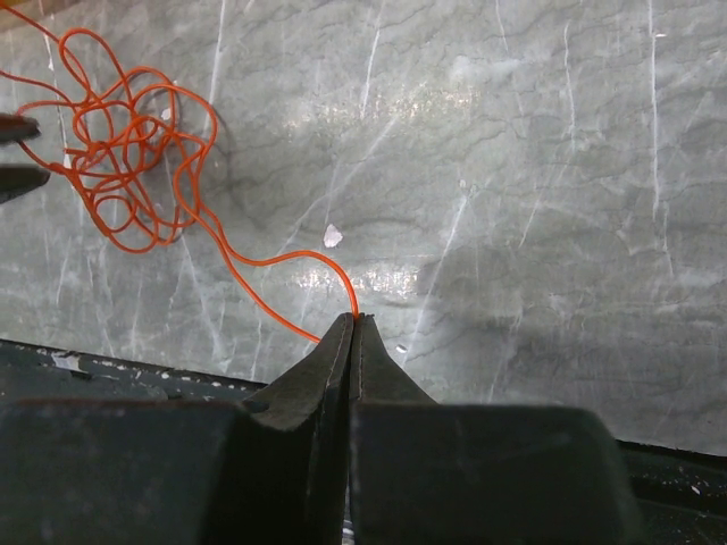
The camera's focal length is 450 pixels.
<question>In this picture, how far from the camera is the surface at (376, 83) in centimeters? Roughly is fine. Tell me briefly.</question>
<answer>Estimated at 17 cm.</answer>
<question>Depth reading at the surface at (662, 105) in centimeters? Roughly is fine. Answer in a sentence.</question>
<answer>The camera is 13 cm from the surface at (662, 105).</answer>
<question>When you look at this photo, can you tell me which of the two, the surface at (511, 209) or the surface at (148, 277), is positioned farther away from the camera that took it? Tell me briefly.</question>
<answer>the surface at (148, 277)</answer>
